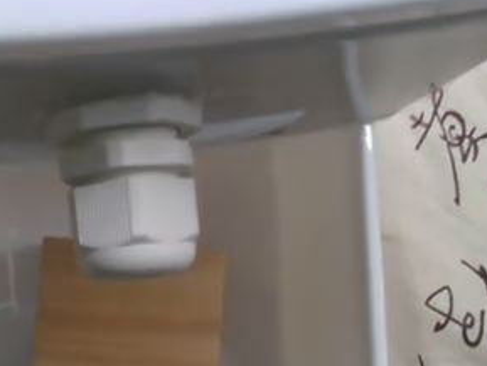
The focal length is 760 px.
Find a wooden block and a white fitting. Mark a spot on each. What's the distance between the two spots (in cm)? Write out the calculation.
Wooden block: pixel (127, 331), depth ≈ 23.9 cm
White fitting: pixel (120, 135), depth ≈ 14.6 cm
Offset across the image ≈ 4.5 cm
Depth offset = 23.9 - 14.6 = 9.3 cm
Distance = sqrt(offset across the image^2 + depth offset^2) = sqrt(4.5^2 + 9.3^2) = 10.3 cm
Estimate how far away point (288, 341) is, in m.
0.309
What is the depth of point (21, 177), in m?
0.308
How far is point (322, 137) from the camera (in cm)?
26.5
